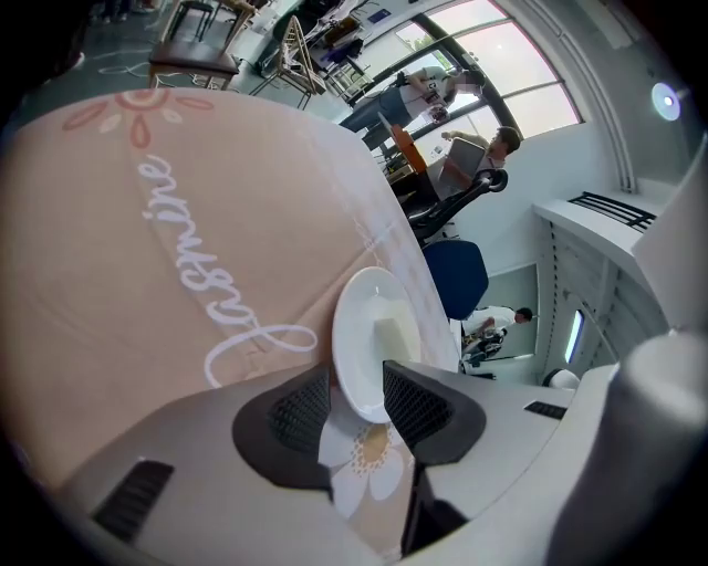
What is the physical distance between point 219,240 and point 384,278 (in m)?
0.147

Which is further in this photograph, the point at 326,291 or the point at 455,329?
the point at 455,329

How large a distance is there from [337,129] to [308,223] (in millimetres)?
209

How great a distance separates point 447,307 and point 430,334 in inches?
25.02

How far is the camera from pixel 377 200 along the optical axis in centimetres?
24.2

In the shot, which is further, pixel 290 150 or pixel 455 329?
pixel 455 329

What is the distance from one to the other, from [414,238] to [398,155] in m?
3.255

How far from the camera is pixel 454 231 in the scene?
2.594 meters

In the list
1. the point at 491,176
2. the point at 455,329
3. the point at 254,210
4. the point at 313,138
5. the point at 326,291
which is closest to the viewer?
the point at 254,210

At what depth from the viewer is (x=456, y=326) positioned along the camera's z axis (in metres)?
1.422

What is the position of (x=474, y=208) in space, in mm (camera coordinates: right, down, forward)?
(2142, -1335, 2503)

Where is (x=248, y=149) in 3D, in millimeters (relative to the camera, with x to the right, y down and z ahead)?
(-87, -107, 100)

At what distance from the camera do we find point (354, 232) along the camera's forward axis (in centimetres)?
17.5

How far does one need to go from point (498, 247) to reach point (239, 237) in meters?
3.795

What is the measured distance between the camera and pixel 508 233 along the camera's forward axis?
93.54 inches

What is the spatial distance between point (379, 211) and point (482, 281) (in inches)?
31.93

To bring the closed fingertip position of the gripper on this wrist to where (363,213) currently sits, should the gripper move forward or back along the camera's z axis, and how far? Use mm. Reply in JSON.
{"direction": "forward", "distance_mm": 89}

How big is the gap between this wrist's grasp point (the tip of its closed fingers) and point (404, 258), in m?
0.192

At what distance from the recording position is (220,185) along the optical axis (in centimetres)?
8.4

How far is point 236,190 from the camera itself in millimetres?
91

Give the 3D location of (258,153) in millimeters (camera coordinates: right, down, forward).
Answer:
(-81, -107, 106)

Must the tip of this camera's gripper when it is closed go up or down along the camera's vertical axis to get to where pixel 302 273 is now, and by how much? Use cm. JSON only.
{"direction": "up", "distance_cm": 5.9}

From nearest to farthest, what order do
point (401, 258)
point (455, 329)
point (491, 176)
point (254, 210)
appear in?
point (254, 210) → point (401, 258) → point (491, 176) → point (455, 329)

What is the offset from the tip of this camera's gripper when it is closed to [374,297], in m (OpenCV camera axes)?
(0.011, -0.037, 0.054)

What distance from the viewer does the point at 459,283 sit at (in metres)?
0.770

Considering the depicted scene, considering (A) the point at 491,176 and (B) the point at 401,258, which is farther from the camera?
(A) the point at 491,176

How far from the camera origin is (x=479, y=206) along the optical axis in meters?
2.439
